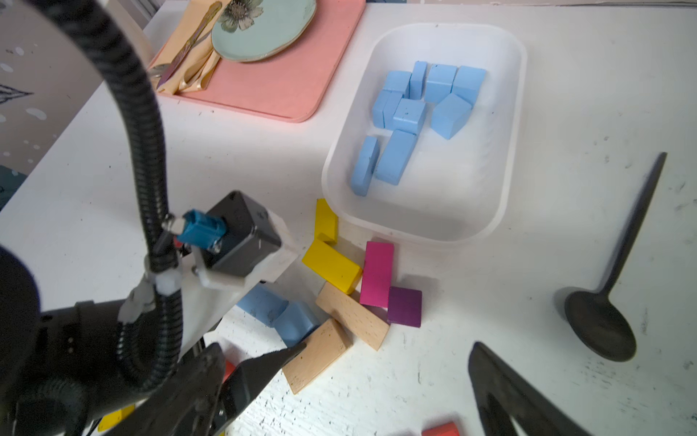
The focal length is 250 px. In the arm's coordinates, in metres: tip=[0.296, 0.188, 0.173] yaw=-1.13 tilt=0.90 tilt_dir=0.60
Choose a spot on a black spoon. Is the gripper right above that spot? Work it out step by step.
Black spoon: at (601, 327)
Spot straight below the gripper: (377, 341)
Error right in the picture ~ 0.180 m
Error up in the picture ~ 0.013 m
Picture right, in the arm's axes = (cos(yaw), sin(yaw)) = (cos(-1.13), sin(-1.13)) = (0.427, -0.904)
Picture up, in the arm's axes = (-sin(yaw), cos(yaw)) = (0.904, 0.427)
Move = error right * picture right + error up * picture up = 0.180 * (0.427, -0.904) + 0.013 * (0.904, 0.427) = (0.089, -0.157) m
New position = tip + move = (0.296, 0.188) + (0.089, -0.157) = (0.385, 0.031) m
Length of the move = sqrt(0.089**2 + (-0.157)**2) = 0.180 m
Lined up (within 0.02 m)? 0.180 >= 0.02, so no
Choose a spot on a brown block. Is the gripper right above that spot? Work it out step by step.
Brown block: at (357, 318)
Spot straight below the gripper: (377, 341)
Error right in the picture ~ -0.019 m
Error up in the picture ~ 0.019 m
Picture right, in the arm's axes = (cos(yaw), sin(yaw)) = (cos(-1.13), sin(-1.13)) = (0.427, -0.904)
Picture up, in the arm's axes = (-sin(yaw), cos(yaw)) = (0.904, 0.427)
Move = error right * picture right + error up * picture up = -0.019 * (0.427, -0.904) + 0.019 * (0.904, 0.427) = (0.009, 0.025) m
New position = tip + move = (0.296, 0.188) + (0.009, 0.025) = (0.305, 0.213) m
Length of the move = sqrt(0.009**2 + 0.025**2) = 0.027 m
Lined up (within 0.02 m)? 0.027 >= 0.02, so no
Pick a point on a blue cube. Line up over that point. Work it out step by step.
Blue cube: at (448, 118)
Spot straight below the gripper: (377, 341)
Error right in the picture ~ 0.090 m
Error up in the picture ~ 0.213 m
Picture right, in the arm's axes = (cos(yaw), sin(yaw)) = (cos(-1.13), sin(-1.13)) = (0.427, -0.904)
Picture up, in the arm's axes = (-sin(yaw), cos(yaw)) = (0.904, 0.427)
Move = error right * picture right + error up * picture up = 0.090 * (0.427, -0.904) + 0.213 * (0.904, 0.427) = (0.231, 0.010) m
New position = tip + move = (0.296, 0.188) + (0.231, 0.010) = (0.527, 0.198) m
Length of the move = sqrt(0.231**2 + 0.010**2) = 0.231 m
Already lined up (within 0.02 m)? 0.231 >= 0.02, so no
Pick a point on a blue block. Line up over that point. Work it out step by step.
Blue block: at (393, 162)
Spot straight below the gripper: (377, 341)
Error right in the picture ~ 0.026 m
Error up in the picture ~ 0.177 m
Picture right, in the arm's axes = (cos(yaw), sin(yaw)) = (cos(-1.13), sin(-1.13)) = (0.427, -0.904)
Picture up, in the arm's axes = (-sin(yaw), cos(yaw)) = (0.904, 0.427)
Move = error right * picture right + error up * picture up = 0.026 * (0.427, -0.904) + 0.177 * (0.904, 0.427) = (0.171, 0.052) m
New position = tip + move = (0.296, 0.188) + (0.171, 0.052) = (0.467, 0.240) m
Length of the move = sqrt(0.171**2 + 0.052**2) = 0.179 m
Already lined up (within 0.02 m)? 0.179 >= 0.02, so no
